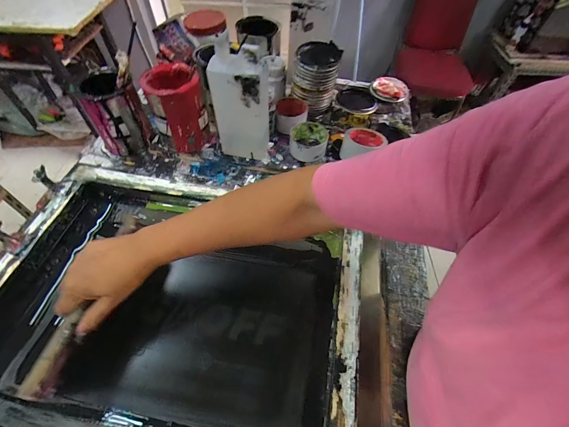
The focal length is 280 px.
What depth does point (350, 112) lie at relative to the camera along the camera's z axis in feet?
2.18

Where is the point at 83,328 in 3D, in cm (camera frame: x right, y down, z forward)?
(-24.9, 14.3, 34.2)

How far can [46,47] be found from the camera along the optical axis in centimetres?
119.0

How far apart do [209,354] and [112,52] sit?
1895 mm

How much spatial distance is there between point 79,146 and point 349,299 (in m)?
2.10

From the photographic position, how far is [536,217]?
0.18 metres

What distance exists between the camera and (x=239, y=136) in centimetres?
56.9

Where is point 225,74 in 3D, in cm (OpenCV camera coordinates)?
(-9.8, -23.0, 45.9)

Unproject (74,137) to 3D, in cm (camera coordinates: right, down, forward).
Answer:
(-120.4, -43.5, 158.7)

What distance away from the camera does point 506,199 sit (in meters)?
0.19

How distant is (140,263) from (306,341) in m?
0.26

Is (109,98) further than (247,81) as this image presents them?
Yes

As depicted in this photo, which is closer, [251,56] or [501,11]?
[251,56]

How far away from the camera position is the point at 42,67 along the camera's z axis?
1242 millimetres

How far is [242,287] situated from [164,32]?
0.55 m

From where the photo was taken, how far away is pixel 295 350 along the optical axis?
0.40 meters

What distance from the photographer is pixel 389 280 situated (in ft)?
1.60

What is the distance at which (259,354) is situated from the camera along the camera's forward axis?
1.304 feet

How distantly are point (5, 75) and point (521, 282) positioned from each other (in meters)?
2.23

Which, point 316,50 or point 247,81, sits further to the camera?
point 316,50

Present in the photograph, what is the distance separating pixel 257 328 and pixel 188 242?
170mm

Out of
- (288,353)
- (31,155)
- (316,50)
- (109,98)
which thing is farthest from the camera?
(31,155)

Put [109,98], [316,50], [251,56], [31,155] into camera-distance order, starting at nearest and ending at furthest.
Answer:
[251,56] → [109,98] → [316,50] → [31,155]
